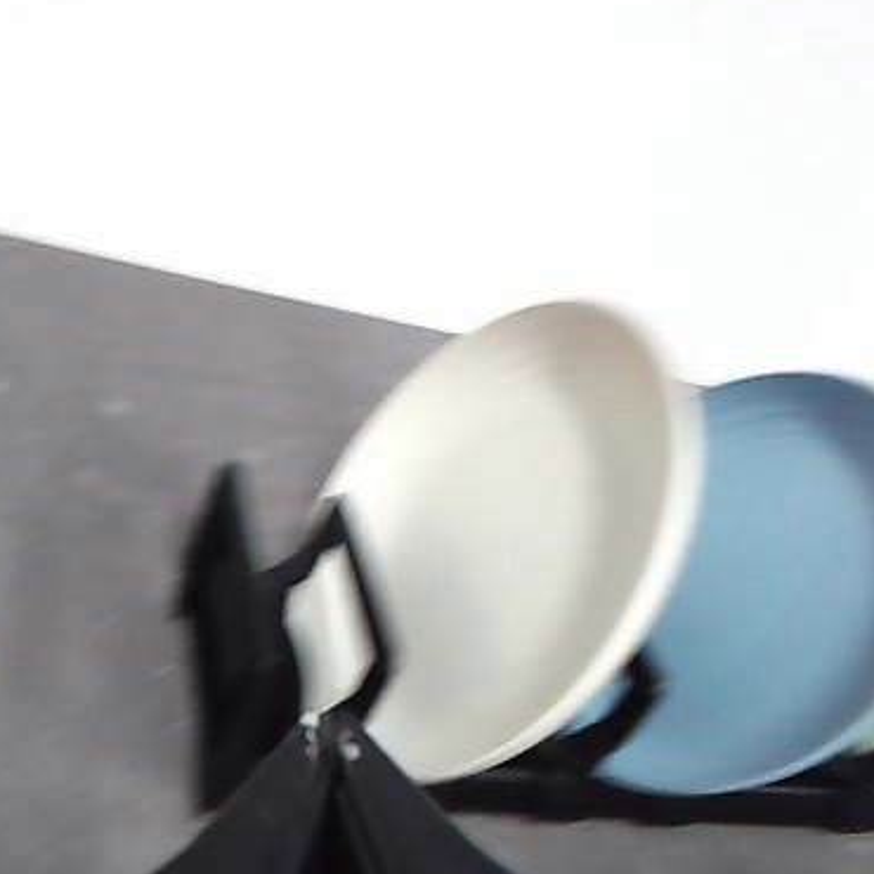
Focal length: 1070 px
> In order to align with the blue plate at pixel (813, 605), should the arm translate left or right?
right
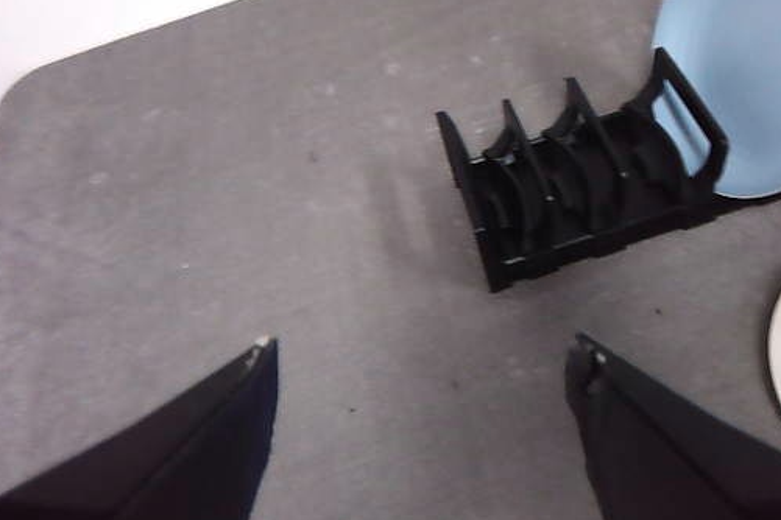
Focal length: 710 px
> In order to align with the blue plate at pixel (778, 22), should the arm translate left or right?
right
